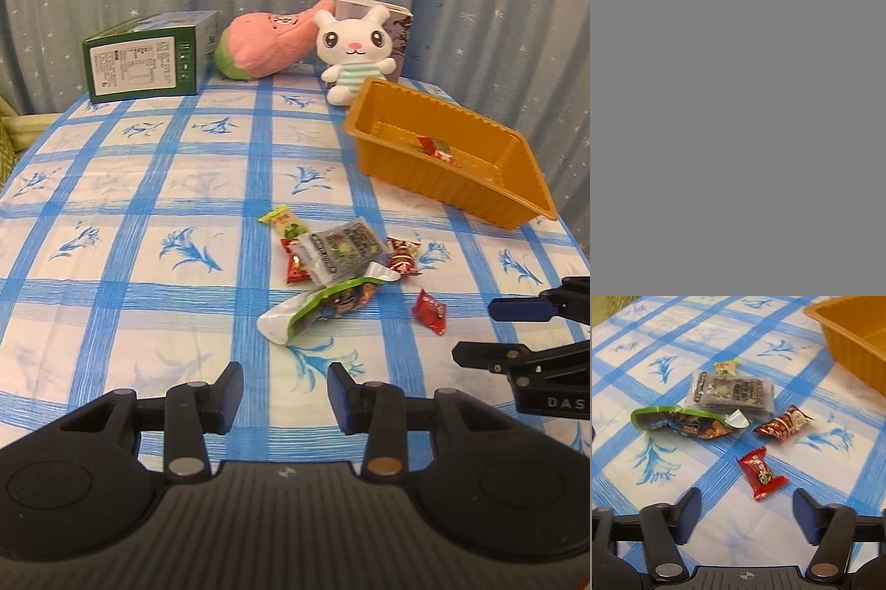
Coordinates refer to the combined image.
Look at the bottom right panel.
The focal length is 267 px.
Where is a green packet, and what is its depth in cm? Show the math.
Location: (683, 422)
Edge pixels: (683, 435), (687, 408)
Size in pixels = sqrt((687 - 683)^2 + (435 - 408)^2) = 27 px
Real size: about 2.6 cm
Depth = focal length * real size / size in pixels = 267 * 2.6 / 27 = 25.7 cm
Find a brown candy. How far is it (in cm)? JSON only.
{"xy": [784, 422], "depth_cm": 24.1}
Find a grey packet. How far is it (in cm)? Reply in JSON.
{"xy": [733, 394], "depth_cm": 25.1}
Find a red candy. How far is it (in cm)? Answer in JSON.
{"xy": [761, 477], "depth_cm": 20.6}
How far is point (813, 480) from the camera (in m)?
0.22
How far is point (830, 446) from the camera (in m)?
0.24
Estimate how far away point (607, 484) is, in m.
0.23
